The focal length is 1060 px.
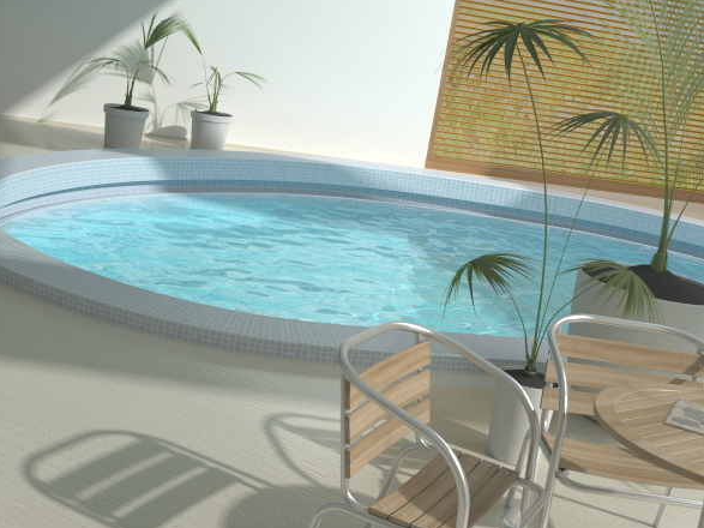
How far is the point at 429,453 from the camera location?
3.25 metres

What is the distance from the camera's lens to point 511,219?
1098 cm

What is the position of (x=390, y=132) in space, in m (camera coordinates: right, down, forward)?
(0.41, -1.40, 11.30)

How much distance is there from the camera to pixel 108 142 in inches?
377

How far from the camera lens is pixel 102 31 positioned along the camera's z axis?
10247mm

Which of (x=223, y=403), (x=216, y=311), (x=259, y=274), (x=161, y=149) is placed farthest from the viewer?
(x=161, y=149)

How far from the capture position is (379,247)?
8.65m

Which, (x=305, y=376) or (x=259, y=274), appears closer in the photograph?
(x=305, y=376)

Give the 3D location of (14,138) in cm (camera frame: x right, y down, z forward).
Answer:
(-294, -109, 919)

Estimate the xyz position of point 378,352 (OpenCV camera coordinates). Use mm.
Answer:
(122, 408, 4982)

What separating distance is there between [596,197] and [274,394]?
317 inches

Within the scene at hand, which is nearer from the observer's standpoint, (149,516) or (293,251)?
(149,516)

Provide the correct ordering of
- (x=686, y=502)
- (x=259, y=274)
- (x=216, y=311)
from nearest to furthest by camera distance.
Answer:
(x=686, y=502)
(x=216, y=311)
(x=259, y=274)

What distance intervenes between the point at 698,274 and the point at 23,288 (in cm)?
670

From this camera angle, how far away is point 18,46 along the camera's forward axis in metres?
10.1

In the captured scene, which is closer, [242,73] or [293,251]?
[293,251]

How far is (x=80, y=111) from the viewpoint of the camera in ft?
34.1

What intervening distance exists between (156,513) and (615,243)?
8121mm

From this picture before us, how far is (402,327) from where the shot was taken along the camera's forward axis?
3.18m

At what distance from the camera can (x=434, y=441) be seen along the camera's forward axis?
2633 millimetres

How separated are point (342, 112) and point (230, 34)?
143cm

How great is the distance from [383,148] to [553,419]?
22.6 ft

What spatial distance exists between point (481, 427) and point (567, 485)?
4.18ft
